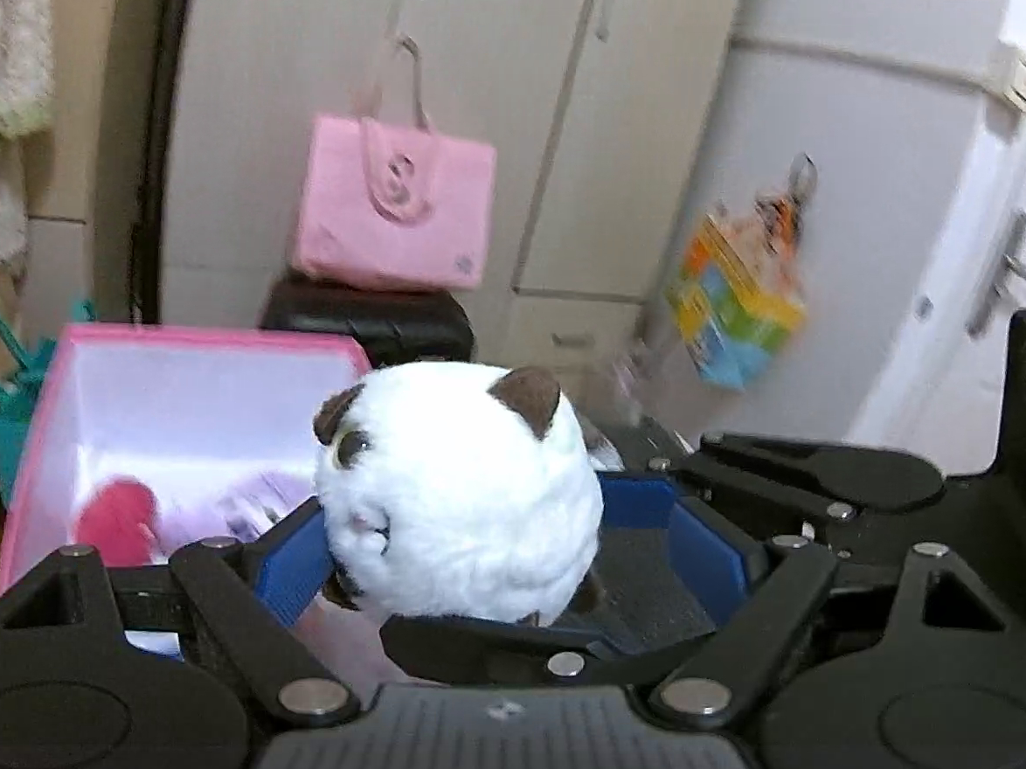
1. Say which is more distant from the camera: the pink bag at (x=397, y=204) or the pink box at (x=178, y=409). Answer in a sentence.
As for the pink bag at (x=397, y=204) and the pink box at (x=178, y=409), the farther away is the pink bag.
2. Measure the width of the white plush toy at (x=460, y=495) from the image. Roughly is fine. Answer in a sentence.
A gripper closing on the white plush toy at (x=460, y=495) needs an opening of about 6 cm.
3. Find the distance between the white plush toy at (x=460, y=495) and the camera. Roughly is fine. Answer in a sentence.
The distance between the lens and the white plush toy at (x=460, y=495) is 13 cm.
